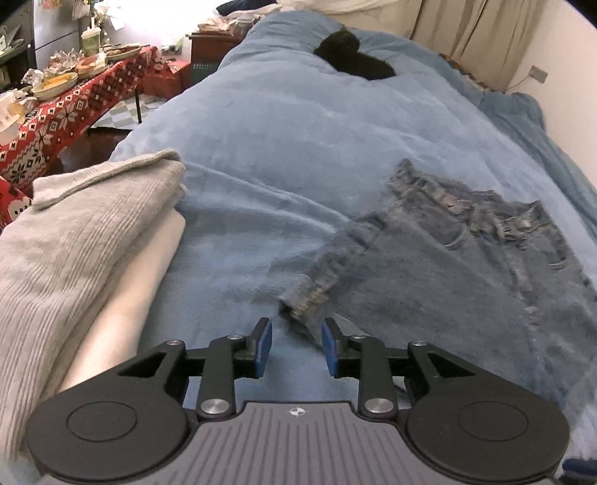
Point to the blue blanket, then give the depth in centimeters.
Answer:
(299,131), 38.2 centimeters

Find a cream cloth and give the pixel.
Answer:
[138, 299]

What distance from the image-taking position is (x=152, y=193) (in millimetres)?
168

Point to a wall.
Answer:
(560, 93)

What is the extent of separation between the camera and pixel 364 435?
0.171ft

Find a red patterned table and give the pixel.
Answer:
(75, 108)

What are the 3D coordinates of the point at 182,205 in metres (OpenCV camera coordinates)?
(-0.116, -0.056, 0.246)

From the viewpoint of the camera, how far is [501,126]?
3.293ft

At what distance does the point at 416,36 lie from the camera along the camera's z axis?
45.18 inches

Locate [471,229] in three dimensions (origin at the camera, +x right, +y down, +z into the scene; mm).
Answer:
(240, -48, 341)

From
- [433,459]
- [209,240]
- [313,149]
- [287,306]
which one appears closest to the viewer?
[433,459]

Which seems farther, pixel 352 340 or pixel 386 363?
pixel 352 340

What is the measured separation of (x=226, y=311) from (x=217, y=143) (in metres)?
0.24

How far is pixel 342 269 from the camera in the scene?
24.1cm

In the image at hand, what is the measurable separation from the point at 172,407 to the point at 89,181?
0.18 m

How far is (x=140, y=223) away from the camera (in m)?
0.16

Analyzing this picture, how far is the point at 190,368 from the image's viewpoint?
8.9 centimetres

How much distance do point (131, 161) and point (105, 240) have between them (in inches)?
3.02

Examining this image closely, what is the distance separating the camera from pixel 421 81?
0.78 metres

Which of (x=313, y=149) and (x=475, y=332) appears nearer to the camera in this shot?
(x=475, y=332)

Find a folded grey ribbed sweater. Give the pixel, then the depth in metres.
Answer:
[86,239], 0.123 metres

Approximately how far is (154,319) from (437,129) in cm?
63.9

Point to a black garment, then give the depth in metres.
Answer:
[351,56], 0.826 metres
